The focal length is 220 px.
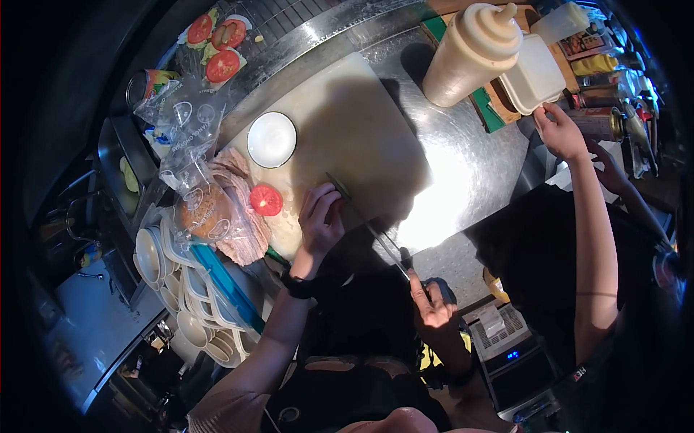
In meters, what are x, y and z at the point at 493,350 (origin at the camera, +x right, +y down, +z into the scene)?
(0.822, 0.780, 0.949)

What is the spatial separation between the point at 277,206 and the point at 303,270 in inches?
4.93

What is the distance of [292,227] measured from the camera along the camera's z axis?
0.42 metres

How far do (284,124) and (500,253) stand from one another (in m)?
0.62

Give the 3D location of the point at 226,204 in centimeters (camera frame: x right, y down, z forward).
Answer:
(-21.5, -2.6, 32.5)

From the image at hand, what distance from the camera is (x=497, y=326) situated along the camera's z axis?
3.469ft

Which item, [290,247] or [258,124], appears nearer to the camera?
[258,124]

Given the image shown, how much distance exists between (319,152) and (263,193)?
129 millimetres

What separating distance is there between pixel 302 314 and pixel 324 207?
0.21m

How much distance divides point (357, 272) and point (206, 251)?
0.32m

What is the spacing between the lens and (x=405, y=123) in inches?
13.29

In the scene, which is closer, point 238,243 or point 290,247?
point 238,243

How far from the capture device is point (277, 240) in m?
0.43

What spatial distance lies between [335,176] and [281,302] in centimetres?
24.4

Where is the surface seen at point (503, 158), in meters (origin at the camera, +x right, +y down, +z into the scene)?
(0.281, -0.116, 0.340)

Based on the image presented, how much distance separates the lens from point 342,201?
356 mm

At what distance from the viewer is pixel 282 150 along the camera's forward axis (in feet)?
1.20

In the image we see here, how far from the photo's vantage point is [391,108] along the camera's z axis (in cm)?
33.1

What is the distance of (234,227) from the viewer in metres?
0.35

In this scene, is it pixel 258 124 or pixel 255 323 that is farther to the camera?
pixel 255 323

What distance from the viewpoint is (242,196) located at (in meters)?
0.36
